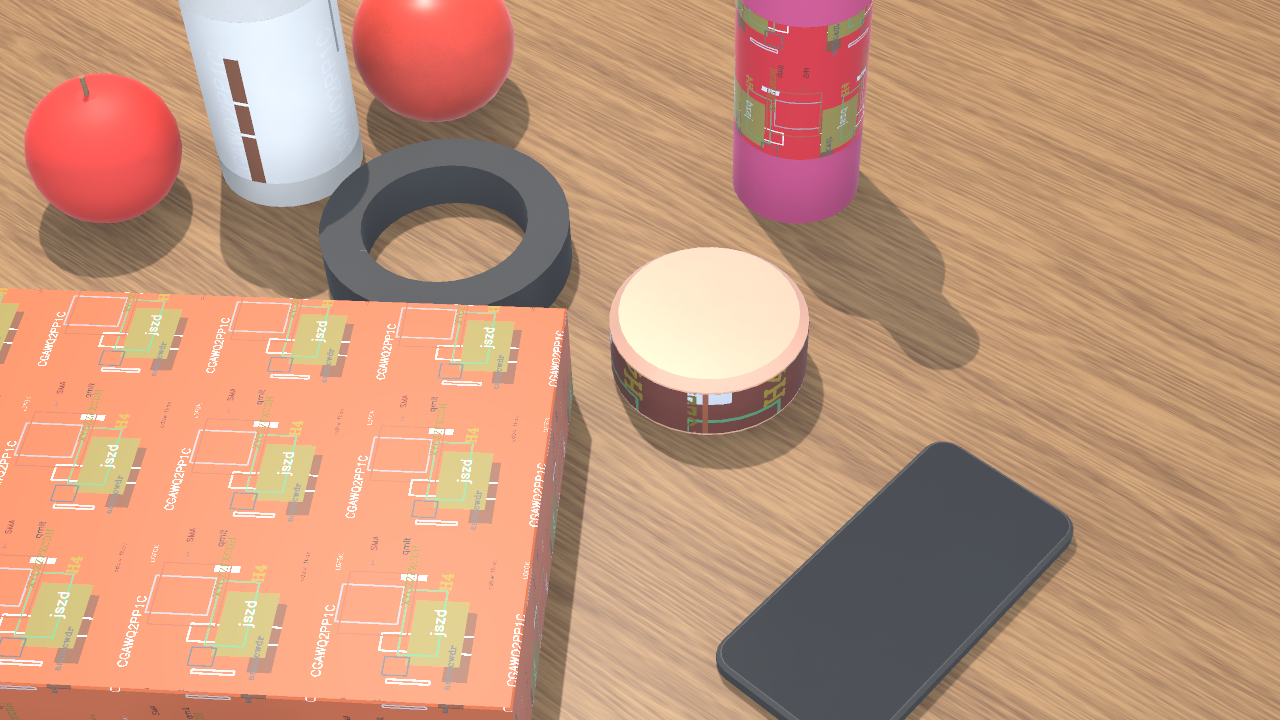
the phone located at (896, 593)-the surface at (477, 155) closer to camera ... The phone located at (896, 593)
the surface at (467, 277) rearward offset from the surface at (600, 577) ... 11 centimeters
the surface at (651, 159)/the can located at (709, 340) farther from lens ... The surface at (651, 159)
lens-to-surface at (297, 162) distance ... 88 centimeters
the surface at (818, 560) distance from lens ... 74 centimeters
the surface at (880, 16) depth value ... 98 centimeters
